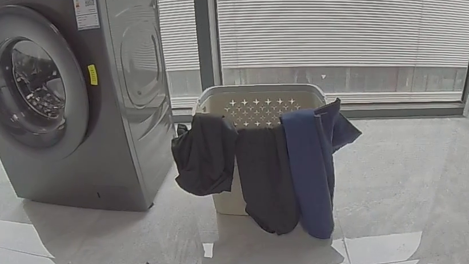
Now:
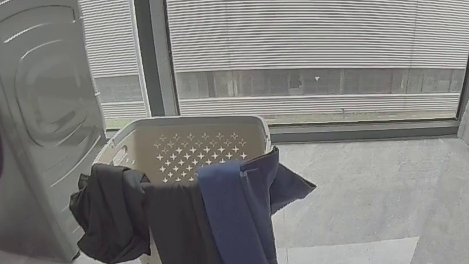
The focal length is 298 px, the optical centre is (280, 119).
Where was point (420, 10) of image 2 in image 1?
[430, 6]
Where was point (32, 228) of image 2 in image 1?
[118, 178]
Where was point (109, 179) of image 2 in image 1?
[210, 123]
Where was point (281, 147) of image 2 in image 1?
hidden
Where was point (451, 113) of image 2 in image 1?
[457, 96]
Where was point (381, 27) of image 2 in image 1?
[397, 21]
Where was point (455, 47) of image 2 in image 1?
[458, 37]
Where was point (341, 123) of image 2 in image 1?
[363, 103]
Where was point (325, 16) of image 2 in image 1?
[351, 11]
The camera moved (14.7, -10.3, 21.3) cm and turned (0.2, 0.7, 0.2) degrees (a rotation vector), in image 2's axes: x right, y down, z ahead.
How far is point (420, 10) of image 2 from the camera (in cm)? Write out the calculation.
Match in image 1: (430, 6)
Lens distortion: too large to triangulate
Estimated depth: about 121.1 cm
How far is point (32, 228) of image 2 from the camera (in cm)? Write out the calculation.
Match in image 1: (118, 178)
Lens distortion: too large to triangulate
Estimated depth: about 61.8 cm
